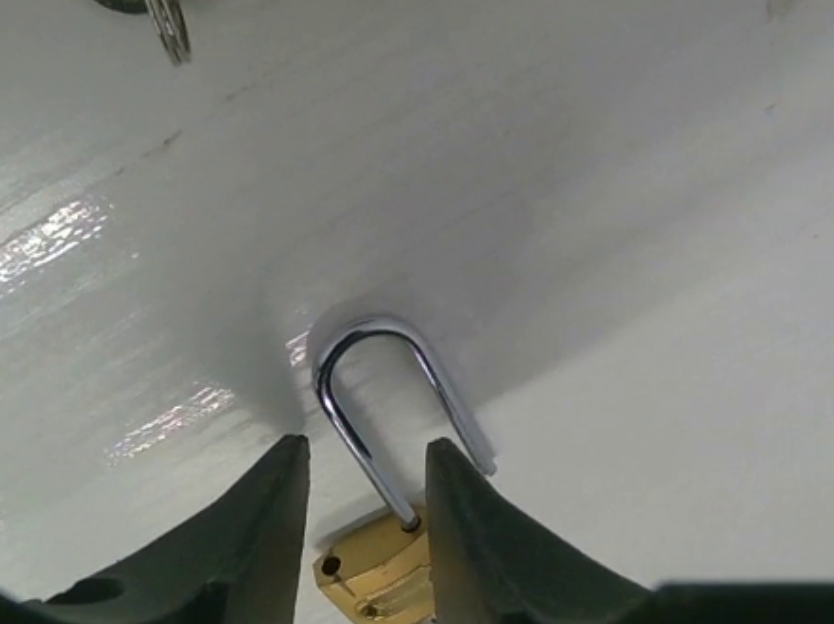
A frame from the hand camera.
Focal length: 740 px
How much space is there between your fingertips and the big brass padlock seen at (373, 573) (inches)?
Answer:
1.4
